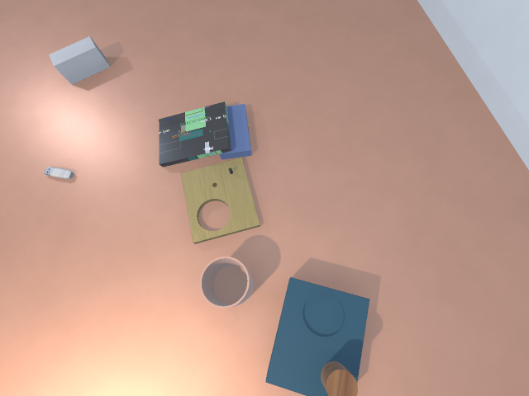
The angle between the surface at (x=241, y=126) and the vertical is 90 deg.
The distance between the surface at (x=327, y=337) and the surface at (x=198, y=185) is 26.4 centimetres.
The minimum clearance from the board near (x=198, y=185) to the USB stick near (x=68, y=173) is 17.3 centimetres.
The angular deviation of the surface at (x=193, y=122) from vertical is 80 deg.
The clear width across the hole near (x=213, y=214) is 4.8 centimetres.
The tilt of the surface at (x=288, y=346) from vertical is 90 deg.
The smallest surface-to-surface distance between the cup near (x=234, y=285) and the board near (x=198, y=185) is 3.9 centimetres.
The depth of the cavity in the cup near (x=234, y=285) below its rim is 5.8 centimetres.
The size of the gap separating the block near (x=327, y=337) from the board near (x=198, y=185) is 8.3 centimetres.
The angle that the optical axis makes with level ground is 70 deg.
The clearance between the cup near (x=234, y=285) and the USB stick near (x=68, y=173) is 27.6 centimetres.
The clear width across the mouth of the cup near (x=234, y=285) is 5.3 centimetres.
